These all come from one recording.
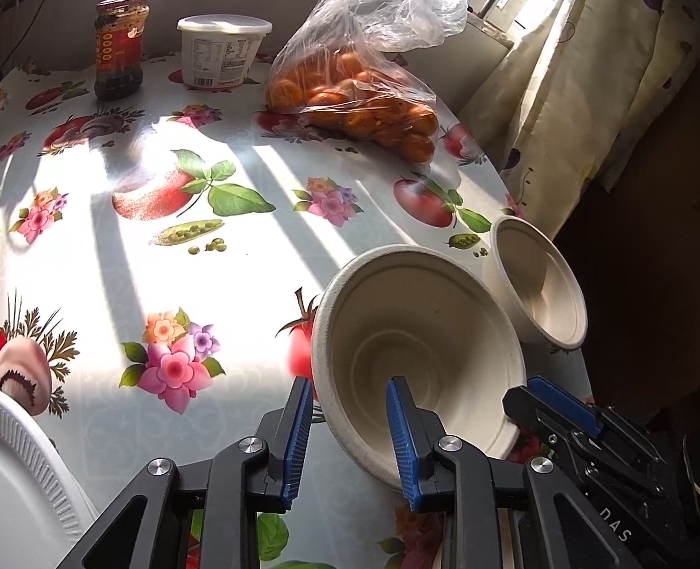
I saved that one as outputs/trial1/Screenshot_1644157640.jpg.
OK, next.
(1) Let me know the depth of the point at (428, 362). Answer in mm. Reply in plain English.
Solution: The point at (428, 362) sits about 181 mm away.
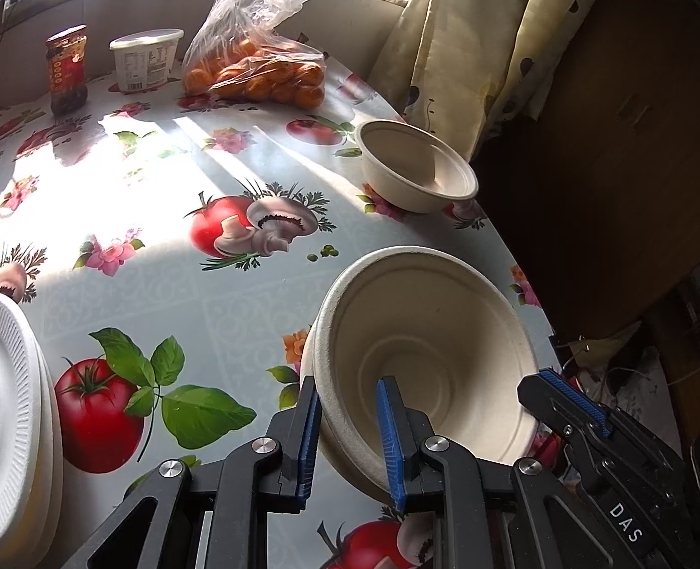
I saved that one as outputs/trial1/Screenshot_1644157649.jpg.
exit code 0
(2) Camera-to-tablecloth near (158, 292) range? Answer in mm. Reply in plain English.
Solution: 173 mm, roughly.
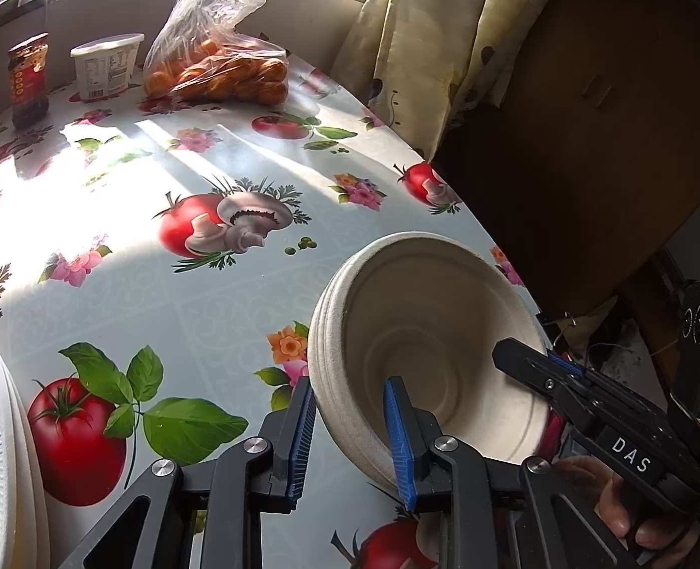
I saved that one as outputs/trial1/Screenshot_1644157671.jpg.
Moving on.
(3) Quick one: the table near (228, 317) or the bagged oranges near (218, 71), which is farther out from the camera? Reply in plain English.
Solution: The bagged oranges.
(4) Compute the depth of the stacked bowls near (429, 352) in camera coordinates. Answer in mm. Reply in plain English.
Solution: Approximately 175 mm.
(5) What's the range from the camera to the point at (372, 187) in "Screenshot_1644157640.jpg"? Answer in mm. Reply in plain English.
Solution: Depth: 282 mm.
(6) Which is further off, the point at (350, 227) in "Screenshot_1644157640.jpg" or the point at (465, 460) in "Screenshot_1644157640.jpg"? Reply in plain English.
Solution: The point at (350, 227) in "Screenshot_1644157640.jpg" is farther.
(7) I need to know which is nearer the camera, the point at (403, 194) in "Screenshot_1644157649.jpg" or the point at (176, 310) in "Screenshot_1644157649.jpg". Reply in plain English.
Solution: Looks like the point at (176, 310) in "Screenshot_1644157649.jpg".
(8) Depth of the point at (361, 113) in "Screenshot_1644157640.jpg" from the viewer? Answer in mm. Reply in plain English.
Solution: 296 mm, roughly.
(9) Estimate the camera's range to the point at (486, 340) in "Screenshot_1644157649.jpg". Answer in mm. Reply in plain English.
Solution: About 172 mm.
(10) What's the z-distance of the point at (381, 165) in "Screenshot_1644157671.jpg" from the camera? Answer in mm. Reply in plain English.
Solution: 339 mm, roughly.
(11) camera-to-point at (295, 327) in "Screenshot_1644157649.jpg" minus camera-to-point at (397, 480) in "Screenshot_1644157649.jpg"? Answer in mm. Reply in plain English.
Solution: The point at (295, 327) in "Screenshot_1644157649.jpg" is 125 mm farther back.
